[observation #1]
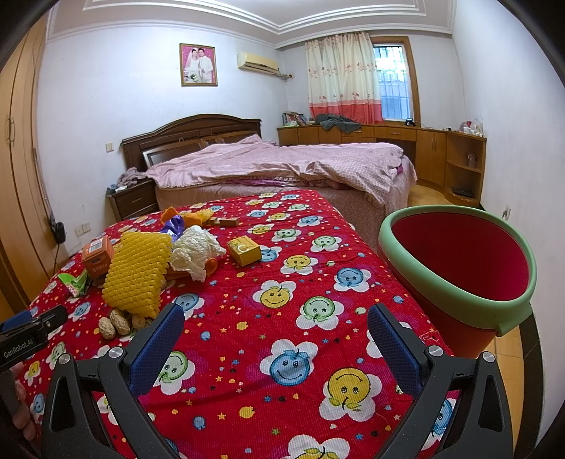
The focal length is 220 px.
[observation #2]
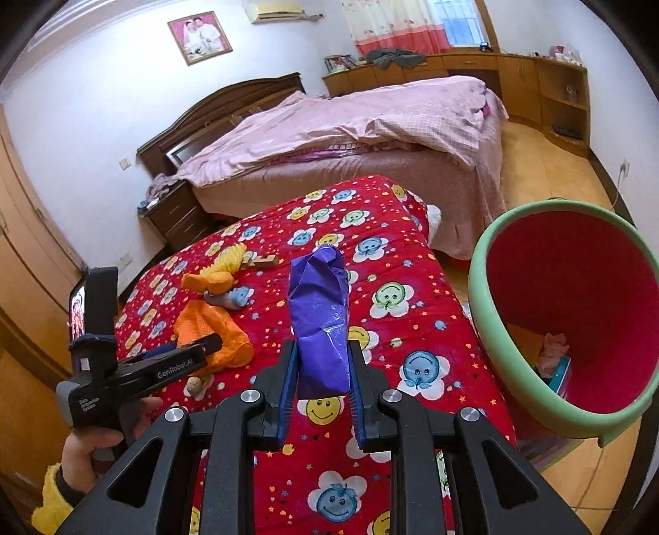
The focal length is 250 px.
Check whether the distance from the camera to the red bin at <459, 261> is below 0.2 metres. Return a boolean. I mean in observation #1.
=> False
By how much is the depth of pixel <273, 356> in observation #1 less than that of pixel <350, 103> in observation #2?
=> 1.32 metres
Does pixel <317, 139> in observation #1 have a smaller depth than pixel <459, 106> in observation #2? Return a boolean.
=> False
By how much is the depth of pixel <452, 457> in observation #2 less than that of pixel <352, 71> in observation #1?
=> 2.42 metres
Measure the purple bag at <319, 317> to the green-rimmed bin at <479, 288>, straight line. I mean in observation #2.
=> ~0.13 metres
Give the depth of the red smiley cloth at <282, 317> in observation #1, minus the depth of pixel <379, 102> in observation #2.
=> -1.01 metres
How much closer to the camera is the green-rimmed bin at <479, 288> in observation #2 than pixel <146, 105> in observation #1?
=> 1.50 metres
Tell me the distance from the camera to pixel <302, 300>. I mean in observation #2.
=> ~0.13 metres
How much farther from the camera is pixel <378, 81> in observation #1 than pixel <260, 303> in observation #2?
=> 2.12 metres
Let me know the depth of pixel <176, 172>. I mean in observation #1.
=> ~1.66 metres
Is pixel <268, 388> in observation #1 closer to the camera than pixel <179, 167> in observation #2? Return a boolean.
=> True
